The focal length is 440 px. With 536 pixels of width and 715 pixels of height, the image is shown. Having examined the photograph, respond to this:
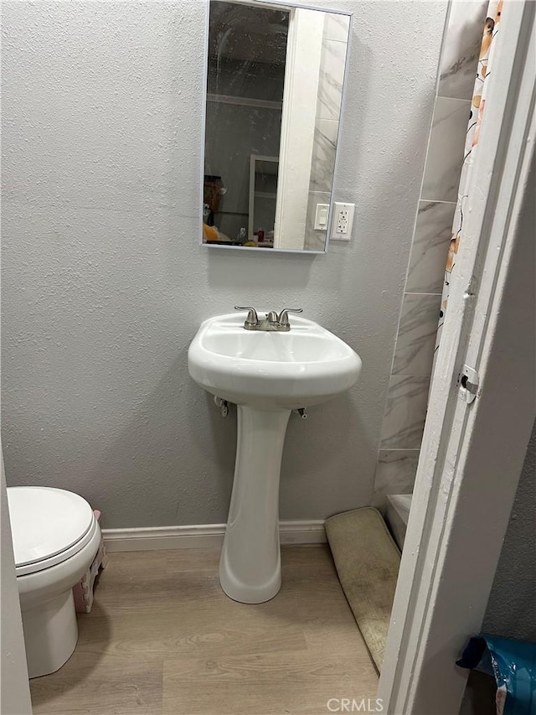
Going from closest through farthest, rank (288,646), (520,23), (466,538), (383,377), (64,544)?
(520,23)
(466,538)
(64,544)
(288,646)
(383,377)

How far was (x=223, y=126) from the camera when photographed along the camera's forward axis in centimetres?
127

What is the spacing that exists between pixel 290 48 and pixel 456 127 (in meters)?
0.56

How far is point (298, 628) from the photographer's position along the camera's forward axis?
1.33m

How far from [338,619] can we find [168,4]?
1.85m

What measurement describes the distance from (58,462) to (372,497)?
1153 millimetres

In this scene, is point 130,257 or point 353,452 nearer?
point 130,257

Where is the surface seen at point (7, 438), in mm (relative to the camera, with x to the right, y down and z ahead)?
(-838, 262, 1407)

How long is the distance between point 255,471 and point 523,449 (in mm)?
889

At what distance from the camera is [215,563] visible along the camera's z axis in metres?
1.56

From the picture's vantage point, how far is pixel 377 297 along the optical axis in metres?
1.49

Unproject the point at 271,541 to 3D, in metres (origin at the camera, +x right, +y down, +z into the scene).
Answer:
(0.01, 0.59, 1.41)

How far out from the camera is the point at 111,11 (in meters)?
1.16

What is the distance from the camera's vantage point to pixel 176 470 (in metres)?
1.55

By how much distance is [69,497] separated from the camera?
125 cm

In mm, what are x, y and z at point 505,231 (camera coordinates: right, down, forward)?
(271, -144, 499)

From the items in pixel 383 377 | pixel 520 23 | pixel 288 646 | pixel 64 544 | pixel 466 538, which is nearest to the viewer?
pixel 520 23

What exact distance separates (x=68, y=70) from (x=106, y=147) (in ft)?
0.67

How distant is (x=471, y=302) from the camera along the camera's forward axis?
55cm

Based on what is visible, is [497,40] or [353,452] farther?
[353,452]

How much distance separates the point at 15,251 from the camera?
1273mm

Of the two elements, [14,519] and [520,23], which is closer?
[520,23]

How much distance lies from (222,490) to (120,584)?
17.4 inches
